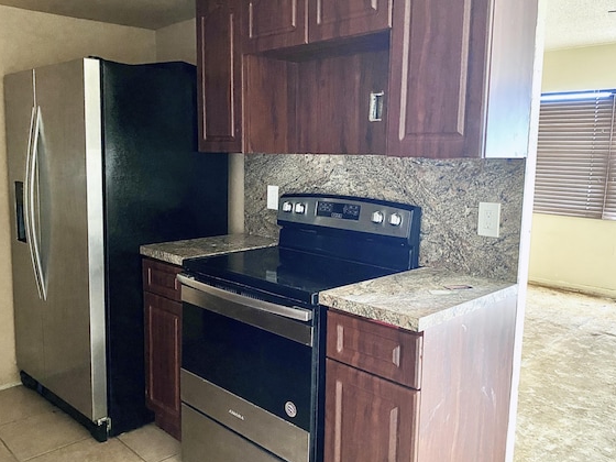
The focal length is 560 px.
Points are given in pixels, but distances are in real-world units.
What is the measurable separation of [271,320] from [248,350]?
0.20 meters

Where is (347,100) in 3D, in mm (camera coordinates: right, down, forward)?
(171, -574, 2489)

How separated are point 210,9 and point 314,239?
3.88ft

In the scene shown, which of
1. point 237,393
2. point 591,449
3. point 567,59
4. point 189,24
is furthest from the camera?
point 567,59

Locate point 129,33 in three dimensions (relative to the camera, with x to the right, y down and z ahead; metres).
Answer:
(-1.10, -1.22, 3.45)

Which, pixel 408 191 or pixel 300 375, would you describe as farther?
pixel 408 191

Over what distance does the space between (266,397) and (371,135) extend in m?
1.15

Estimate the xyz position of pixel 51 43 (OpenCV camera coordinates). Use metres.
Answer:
(-1.46, -1.07, 3.18)

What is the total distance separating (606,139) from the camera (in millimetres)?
5574

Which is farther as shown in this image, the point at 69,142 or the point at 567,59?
the point at 567,59

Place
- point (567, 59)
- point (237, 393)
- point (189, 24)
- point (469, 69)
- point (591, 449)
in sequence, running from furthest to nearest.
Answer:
point (567, 59) > point (189, 24) > point (591, 449) > point (237, 393) > point (469, 69)

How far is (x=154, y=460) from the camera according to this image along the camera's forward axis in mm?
2526

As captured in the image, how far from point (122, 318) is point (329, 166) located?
121 centimetres

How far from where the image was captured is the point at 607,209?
18.4 ft

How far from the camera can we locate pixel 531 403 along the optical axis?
3234mm

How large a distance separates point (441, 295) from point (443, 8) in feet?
3.02

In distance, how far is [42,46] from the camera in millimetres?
3153

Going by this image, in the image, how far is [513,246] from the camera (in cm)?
207

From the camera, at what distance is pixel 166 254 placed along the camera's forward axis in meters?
2.50

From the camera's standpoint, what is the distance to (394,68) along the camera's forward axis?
1.94 meters

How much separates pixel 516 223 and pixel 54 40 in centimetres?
269

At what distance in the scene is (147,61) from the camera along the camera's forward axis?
11.6ft
